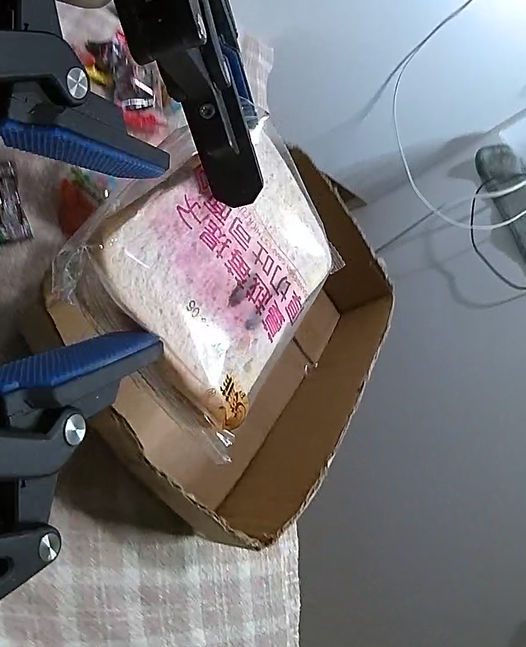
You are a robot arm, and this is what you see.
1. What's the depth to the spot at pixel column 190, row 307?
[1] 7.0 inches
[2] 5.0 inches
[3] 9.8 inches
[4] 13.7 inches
[2] 5.0 inches
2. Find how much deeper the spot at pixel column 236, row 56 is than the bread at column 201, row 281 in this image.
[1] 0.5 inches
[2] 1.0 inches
[2] 1.0 inches
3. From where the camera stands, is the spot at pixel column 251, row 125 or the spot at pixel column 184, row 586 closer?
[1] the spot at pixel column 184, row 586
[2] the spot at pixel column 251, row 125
[2] the spot at pixel column 251, row 125
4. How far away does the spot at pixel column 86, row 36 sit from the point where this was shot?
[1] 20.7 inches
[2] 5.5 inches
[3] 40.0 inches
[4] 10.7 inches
[4] 10.7 inches
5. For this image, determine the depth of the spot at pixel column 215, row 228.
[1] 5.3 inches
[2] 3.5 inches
[1] 5.3 inches
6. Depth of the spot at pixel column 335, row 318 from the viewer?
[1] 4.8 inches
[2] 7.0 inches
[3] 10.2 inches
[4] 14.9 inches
[4] 14.9 inches
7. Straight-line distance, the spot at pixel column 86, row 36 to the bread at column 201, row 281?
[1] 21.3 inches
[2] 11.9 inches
[2] 11.9 inches
